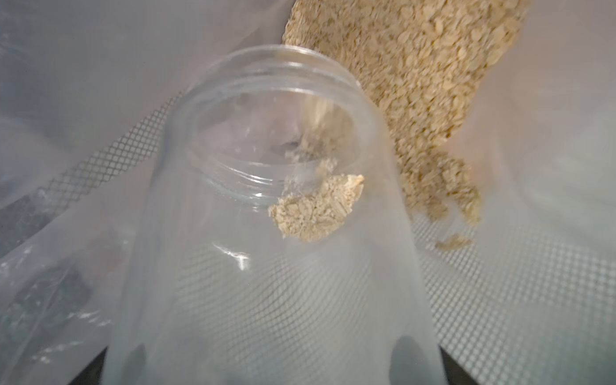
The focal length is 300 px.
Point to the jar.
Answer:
(272, 271)

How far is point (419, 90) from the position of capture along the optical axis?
214mm

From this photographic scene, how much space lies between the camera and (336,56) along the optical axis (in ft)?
0.743

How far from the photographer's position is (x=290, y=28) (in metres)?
0.237

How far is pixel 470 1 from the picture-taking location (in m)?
0.193

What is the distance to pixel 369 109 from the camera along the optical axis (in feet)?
0.757

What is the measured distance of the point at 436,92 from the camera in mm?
212

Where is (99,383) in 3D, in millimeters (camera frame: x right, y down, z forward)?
(-44, 38, 59)

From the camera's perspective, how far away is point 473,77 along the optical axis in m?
0.209

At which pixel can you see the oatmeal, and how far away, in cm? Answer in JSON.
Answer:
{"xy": [400, 50], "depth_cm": 20.8}

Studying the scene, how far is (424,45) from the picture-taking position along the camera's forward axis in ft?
0.664
